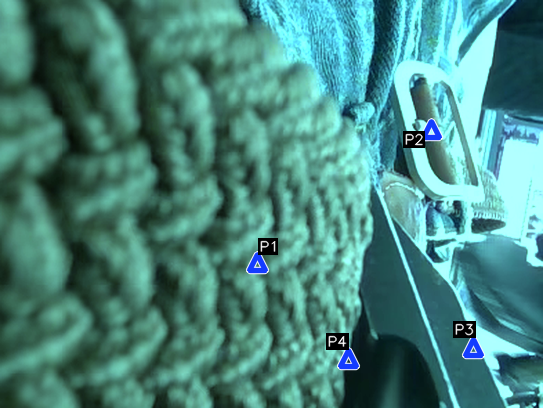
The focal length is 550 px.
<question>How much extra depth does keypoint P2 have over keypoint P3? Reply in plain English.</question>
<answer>The gap is 5.3 cm.</answer>
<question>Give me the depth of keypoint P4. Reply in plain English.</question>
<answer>Maybe 6.5 cm.</answer>
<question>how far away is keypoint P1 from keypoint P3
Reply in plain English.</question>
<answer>Roughly 3.3 cm.</answer>
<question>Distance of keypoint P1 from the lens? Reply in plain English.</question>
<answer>Keypoint P1 sits about 5.5 cm away.</answer>
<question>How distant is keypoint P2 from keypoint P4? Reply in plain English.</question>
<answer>Roughly 7.2 cm.</answer>
